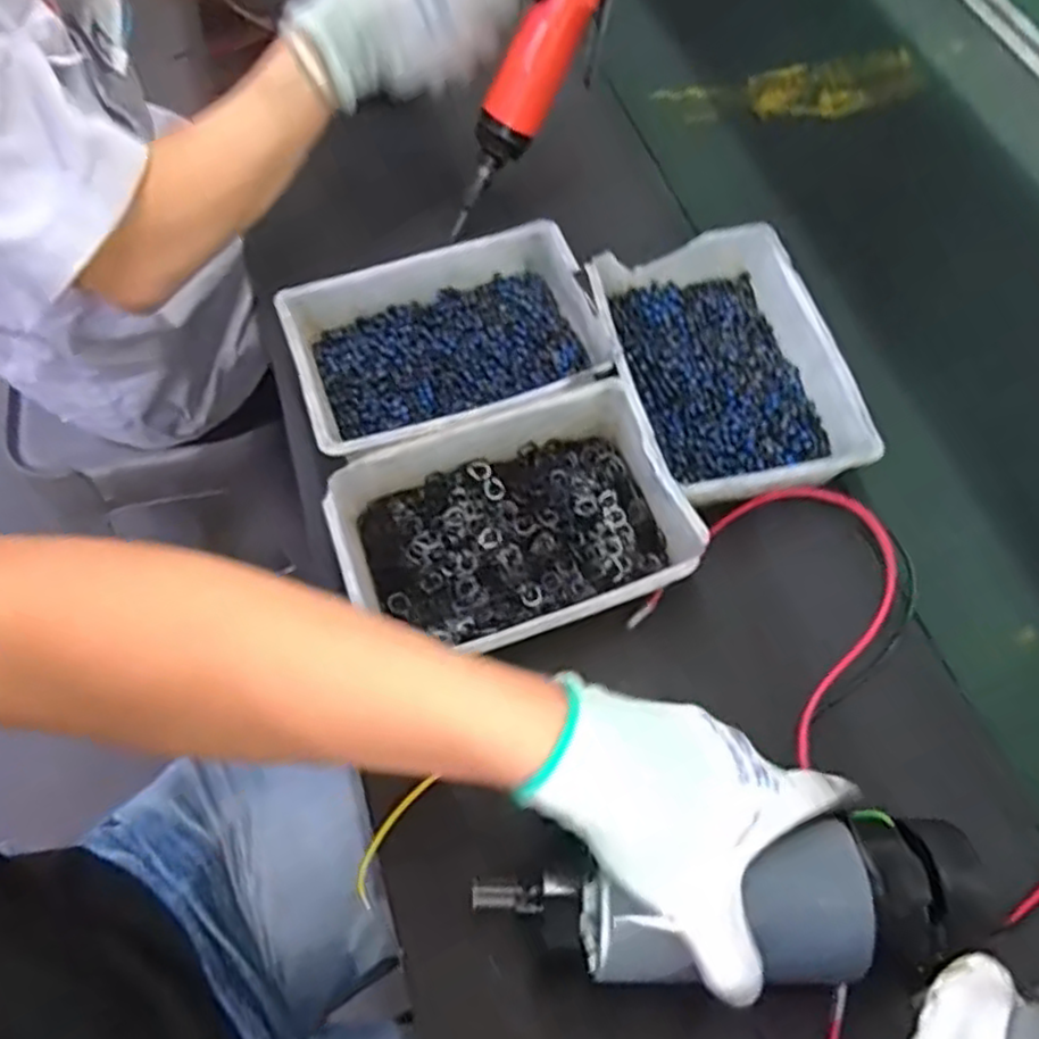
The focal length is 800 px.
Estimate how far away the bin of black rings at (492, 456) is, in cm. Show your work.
Opposite edges: (343, 583), (672, 478)
Physical span: about 20.8 cm
Apparent span = sqrt((672 - 343)^2 + (583 - 478)^2) = 345 px
Distance from the camera = focal length * physical span / apparent span = 800 * 20.8 / 345 = 48.2 cm
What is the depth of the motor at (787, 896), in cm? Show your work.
Opposite edges: (474, 910), (954, 827)
Physical span: about 22.9 cm
Apparent span = sqrt((954 - 474)^2 + (910 - 827)^2) = 487 px
Distance from the camera = focal length * physical span / apparent span = 800 * 22.9 / 487 = 37.6 cm
